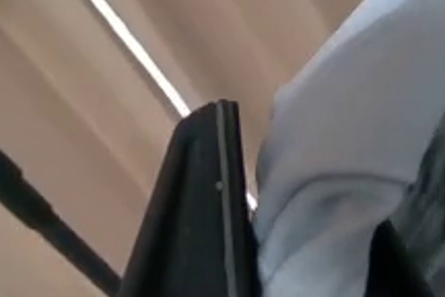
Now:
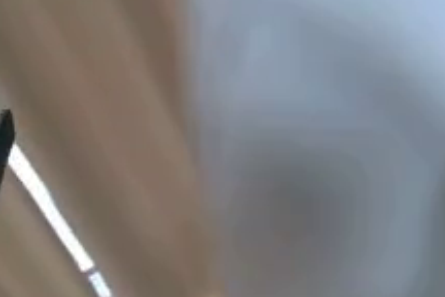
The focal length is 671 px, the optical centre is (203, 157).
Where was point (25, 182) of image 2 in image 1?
hidden
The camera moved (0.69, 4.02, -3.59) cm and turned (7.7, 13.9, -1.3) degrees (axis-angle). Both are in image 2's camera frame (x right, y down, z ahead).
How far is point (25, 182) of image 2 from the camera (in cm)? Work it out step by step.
Match in image 1: hidden, so can't triangulate
Depth ≈ 74.4 cm
